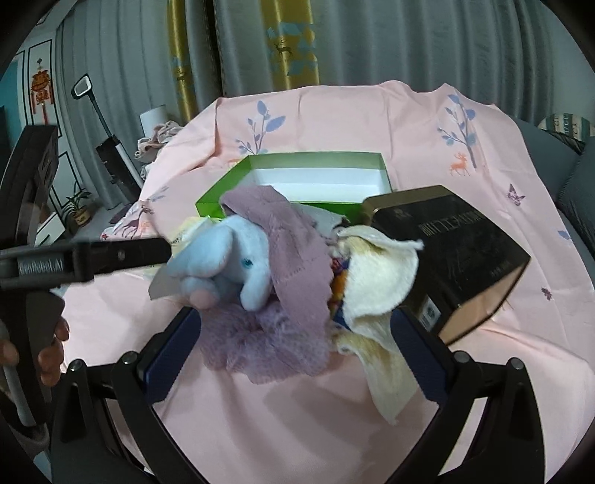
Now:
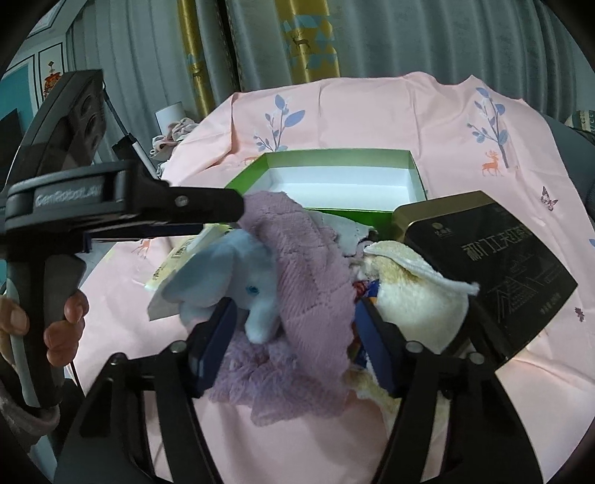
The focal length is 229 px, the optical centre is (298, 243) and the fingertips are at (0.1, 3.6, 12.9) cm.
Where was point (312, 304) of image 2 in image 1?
[297, 269]
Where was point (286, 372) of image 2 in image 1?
[276, 334]
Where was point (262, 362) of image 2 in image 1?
[254, 330]
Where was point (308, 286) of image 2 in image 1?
[294, 255]
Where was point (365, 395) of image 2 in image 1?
[345, 347]
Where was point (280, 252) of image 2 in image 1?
[271, 228]
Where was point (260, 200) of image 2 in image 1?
[252, 191]
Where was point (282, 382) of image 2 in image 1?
[274, 342]
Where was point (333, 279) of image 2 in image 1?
[313, 252]
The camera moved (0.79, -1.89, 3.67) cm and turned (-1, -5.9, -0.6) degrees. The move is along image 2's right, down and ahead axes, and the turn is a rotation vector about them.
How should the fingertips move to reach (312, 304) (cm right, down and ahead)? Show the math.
In image 1: (297, 269)
Lens distortion: small
Corrected for the turn = (297, 269) rotated by (1, 5.9, 0.6) degrees = (320, 265)
Shift in y = 265 - 304 = -39 px
Pixels from centre = 265 - 243 = 22 px
Depth = (focal length · move down - pixels from centre · move ahead) / shift = (229 · (-1.89) - 22 · 3.67) / (-39) = (-432.81 - 80.74) / (-39) = -513.55 / (-39) = 13.2 cm
Right of the camera = (x - centre x) · depth / focal length = (312 - 298) · 13.2 / 229 = 0.8 cm
Down from the camera = (y - centre y) · depth / focal length = (304 - 243) · 13.2 / 229 = 3.5 cm
Offset = (right, down, depth) - fingertips = (0.8, 3.5, 13.2) - (0.1, 3.6, 12.9) = (0.7, -0.1, 0.3) cm
Between the fingers? yes
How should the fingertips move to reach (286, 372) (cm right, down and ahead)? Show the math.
In image 1: (276, 334)
Lens distortion: too large to triangulate
Estimated depth ≈ 13.8 cm
Right of the camera ≈ -0.8 cm
Down from the camera ≈ 8.8 cm
Offset = (right, down, depth) - fingertips = (-0.8, 8.8, 13.8) - (0.1, 3.6, 12.9) = (-0.9, 5.2, 0.9) cm
Between the fingers? no
